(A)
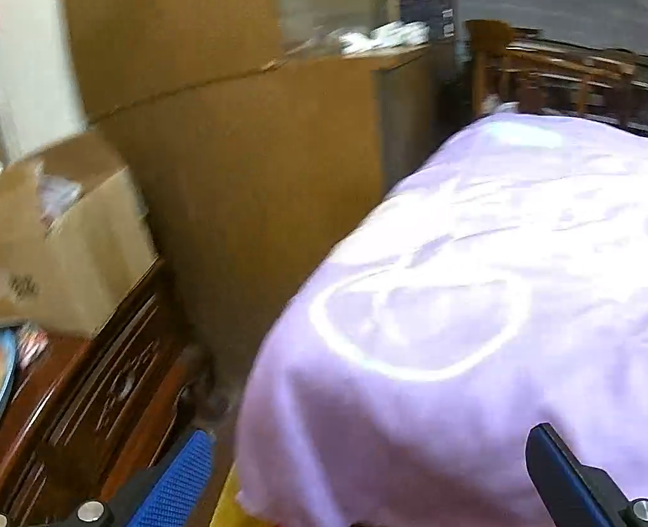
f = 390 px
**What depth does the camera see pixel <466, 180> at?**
18.0 inches

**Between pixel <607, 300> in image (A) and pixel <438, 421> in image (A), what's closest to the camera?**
Pixel <438, 421> in image (A)

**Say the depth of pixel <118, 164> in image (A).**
20.9 inches

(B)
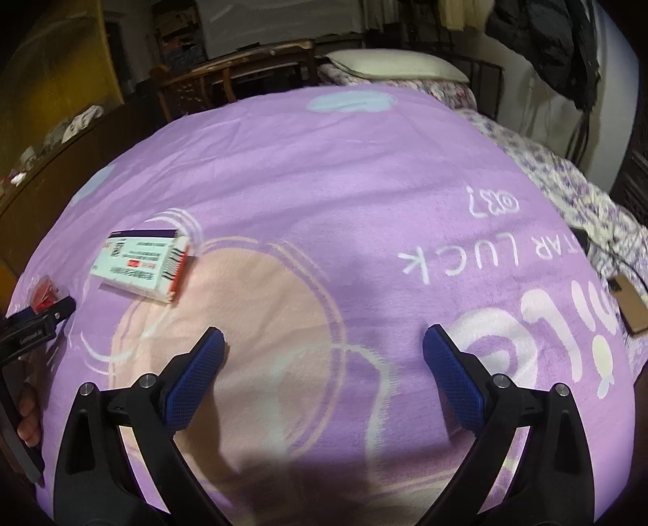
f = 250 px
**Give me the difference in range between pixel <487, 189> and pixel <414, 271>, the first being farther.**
1.6 inches

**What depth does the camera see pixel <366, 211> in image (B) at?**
6.7 inches

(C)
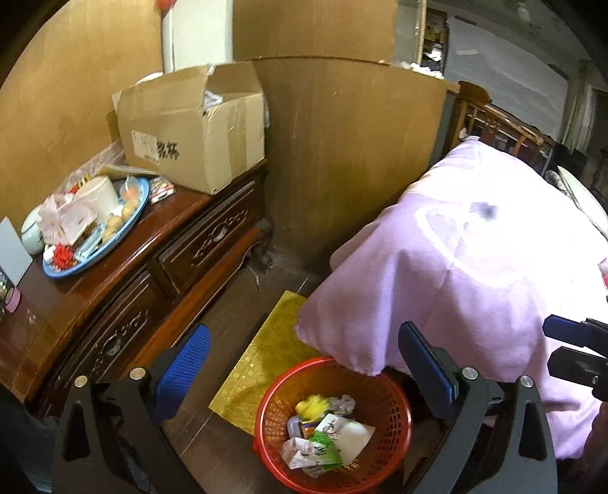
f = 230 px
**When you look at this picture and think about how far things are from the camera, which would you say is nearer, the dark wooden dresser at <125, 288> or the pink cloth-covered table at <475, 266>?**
The pink cloth-covered table

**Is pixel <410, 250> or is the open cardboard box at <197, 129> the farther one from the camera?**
The open cardboard box at <197, 129>

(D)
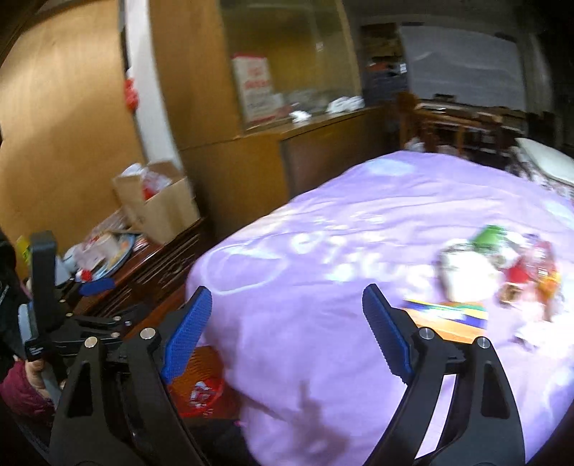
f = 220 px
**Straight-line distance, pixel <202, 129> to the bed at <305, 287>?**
23.8 inches

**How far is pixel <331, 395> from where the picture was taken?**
6.5 inches

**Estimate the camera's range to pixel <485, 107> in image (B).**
46.2 inches

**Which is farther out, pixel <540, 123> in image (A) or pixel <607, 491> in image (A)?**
Pixel <540, 123> in image (A)

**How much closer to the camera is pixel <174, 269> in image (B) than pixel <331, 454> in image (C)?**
4.3 inches

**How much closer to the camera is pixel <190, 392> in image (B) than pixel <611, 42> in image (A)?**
85.2 inches

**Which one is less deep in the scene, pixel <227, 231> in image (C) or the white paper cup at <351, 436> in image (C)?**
The white paper cup at <351, 436> in image (C)

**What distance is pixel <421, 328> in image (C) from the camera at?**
9.1 inches

